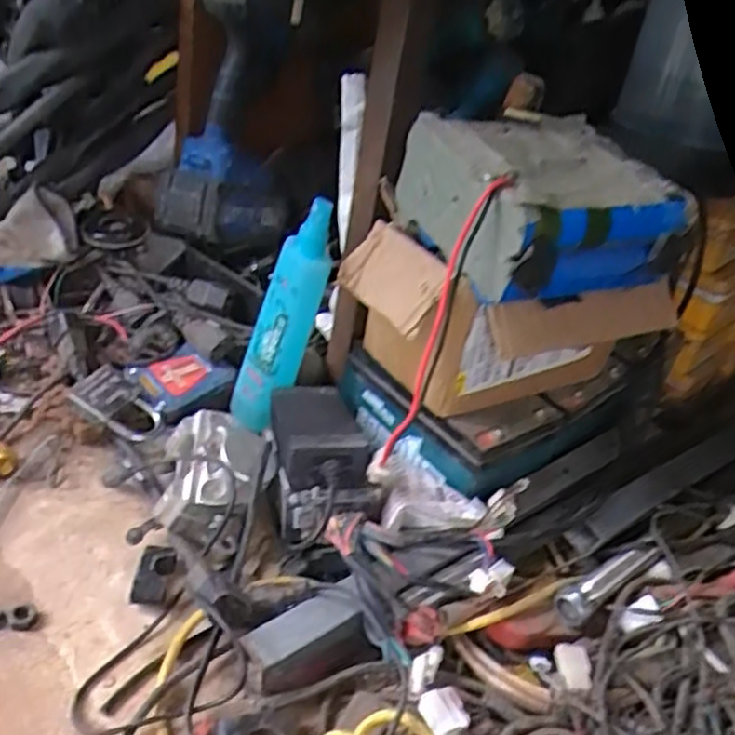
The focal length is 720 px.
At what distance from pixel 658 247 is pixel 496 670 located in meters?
0.285

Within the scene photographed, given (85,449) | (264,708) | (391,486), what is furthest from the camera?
(85,449)

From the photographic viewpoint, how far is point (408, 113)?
1.689ft

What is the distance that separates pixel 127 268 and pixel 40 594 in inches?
12.80

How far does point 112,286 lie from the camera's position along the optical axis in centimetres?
66.8

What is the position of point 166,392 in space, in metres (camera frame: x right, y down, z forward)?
(-0.167, 0.020, 0.600)

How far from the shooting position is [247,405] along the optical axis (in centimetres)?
59.4

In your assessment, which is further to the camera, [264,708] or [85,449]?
[85,449]

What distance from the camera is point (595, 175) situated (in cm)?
44.7

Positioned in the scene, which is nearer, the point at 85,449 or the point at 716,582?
the point at 716,582

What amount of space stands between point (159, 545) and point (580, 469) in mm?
323

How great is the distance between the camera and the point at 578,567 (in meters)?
0.514

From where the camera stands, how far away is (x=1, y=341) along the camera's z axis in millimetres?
629

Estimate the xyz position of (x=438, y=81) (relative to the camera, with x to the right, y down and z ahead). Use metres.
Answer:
(0.074, -0.296, 0.751)

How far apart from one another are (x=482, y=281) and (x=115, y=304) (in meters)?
0.371

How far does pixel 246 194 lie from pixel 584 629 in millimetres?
453

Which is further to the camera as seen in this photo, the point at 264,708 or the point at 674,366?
the point at 674,366

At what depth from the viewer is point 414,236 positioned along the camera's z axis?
503 mm

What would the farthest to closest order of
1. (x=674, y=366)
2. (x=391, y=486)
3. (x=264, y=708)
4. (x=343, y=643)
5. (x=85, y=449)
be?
(x=674, y=366)
(x=85, y=449)
(x=391, y=486)
(x=343, y=643)
(x=264, y=708)

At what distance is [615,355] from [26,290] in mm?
527

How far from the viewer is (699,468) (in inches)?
24.04

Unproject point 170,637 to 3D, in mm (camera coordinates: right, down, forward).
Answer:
(-120, 165, 443)

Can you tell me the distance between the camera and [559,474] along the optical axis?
0.567 metres
